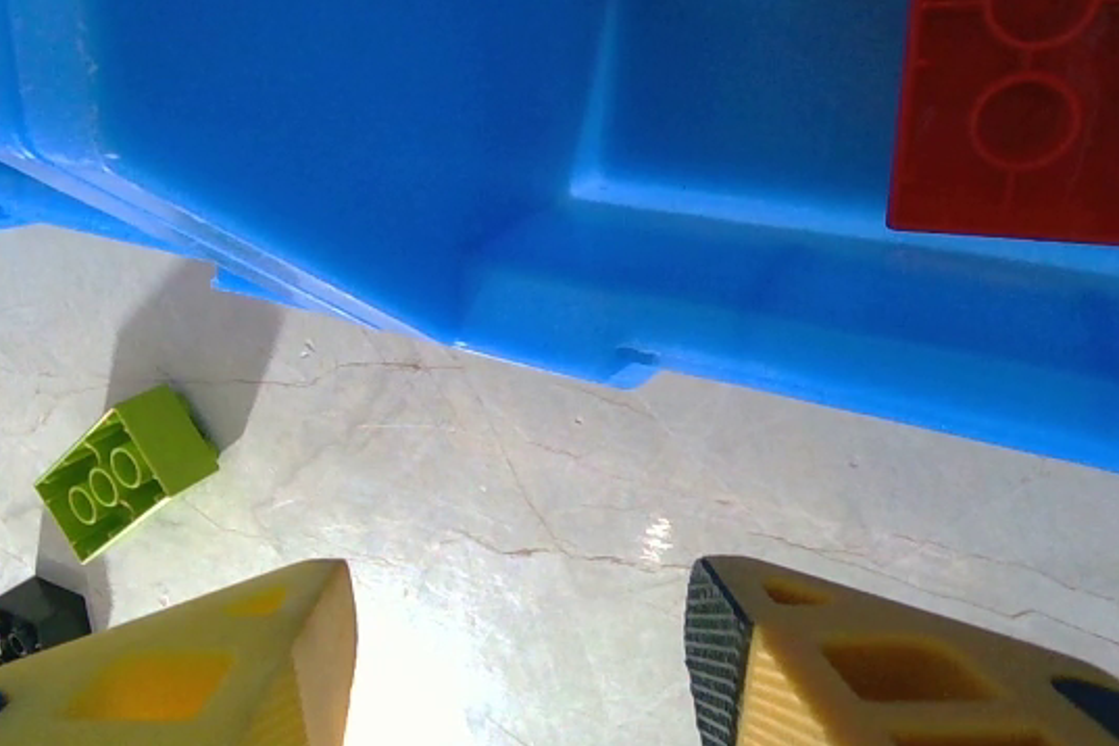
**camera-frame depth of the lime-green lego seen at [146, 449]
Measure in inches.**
9.2 inches

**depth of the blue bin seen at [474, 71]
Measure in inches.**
4.7 inches

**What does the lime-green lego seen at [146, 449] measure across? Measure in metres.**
0.032 metres

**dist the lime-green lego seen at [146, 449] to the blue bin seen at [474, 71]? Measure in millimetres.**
171 millimetres

